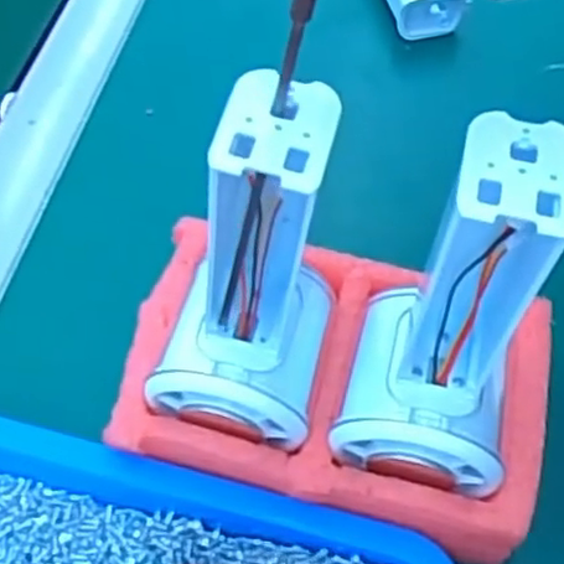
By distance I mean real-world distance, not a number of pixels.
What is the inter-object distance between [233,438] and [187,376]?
0.029 m

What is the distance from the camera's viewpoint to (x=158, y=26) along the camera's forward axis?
58.9 centimetres

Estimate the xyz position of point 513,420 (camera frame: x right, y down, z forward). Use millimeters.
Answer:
(79, 47, 275)

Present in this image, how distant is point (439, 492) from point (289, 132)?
140 millimetres

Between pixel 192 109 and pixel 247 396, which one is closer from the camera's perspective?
pixel 247 396

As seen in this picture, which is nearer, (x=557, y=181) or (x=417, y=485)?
(x=557, y=181)

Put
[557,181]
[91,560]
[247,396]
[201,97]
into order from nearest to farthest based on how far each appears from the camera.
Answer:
1. [557,181]
2. [247,396]
3. [91,560]
4. [201,97]

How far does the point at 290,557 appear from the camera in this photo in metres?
0.273

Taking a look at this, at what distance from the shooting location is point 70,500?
0.941ft

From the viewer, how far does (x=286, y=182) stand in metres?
0.175

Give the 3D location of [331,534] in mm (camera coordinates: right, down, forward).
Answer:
(16, 84, 270)

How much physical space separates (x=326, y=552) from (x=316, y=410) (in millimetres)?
47

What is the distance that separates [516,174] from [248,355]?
111 millimetres

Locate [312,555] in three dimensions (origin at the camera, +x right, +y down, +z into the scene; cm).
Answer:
(1.0, 9.2, 27.2)

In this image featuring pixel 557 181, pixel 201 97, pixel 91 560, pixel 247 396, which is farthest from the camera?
pixel 201 97

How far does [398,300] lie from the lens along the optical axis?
0.276 meters

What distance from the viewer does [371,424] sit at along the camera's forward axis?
0.824ft

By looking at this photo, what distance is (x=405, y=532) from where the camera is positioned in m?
0.270

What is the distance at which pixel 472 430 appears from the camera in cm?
24.8

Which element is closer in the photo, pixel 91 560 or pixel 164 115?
pixel 91 560

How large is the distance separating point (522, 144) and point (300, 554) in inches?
6.31

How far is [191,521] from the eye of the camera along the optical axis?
0.280 metres
